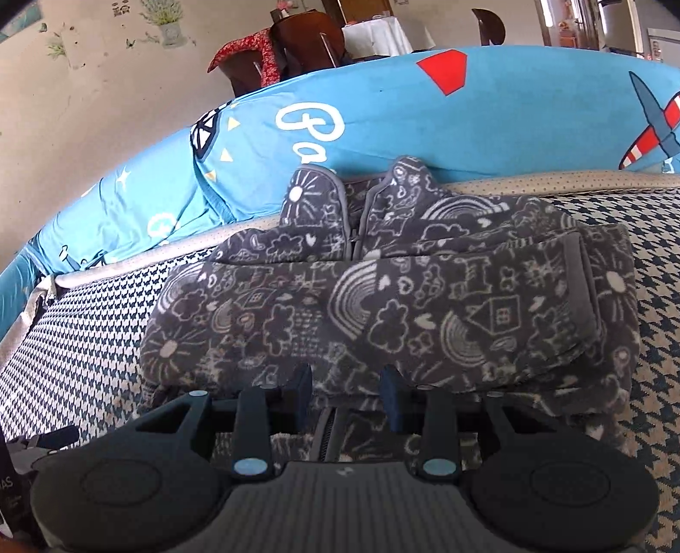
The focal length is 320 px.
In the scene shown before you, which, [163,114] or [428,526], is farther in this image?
[163,114]

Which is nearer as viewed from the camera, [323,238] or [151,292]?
[323,238]

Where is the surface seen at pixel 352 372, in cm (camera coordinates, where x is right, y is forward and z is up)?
(0.7, 18.3, -5.6)

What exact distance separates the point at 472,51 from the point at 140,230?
1.866ft

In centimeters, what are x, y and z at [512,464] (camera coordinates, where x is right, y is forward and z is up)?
(3.5, 5.0, -3.7)

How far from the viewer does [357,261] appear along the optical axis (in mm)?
260

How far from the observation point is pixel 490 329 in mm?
180

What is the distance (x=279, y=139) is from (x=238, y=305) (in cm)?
23.2

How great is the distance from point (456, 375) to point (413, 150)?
0.872 feet

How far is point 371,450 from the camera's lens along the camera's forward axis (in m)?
0.164

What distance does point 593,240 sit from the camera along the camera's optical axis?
17.5 centimetres

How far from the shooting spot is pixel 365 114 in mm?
337

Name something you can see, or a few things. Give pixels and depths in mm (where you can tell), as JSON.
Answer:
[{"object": "grey doodle-print fleece garment", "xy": [385, 308], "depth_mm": 223}, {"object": "blue printed back cushions", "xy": [493, 118], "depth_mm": 302}, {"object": "cuff-like band", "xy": [579, 282]}]

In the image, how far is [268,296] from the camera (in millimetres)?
241

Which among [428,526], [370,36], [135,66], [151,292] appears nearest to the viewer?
[428,526]

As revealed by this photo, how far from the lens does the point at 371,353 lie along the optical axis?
7.73 inches

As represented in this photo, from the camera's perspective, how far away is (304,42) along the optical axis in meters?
1.137

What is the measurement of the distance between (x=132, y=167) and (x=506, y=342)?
0.585 meters
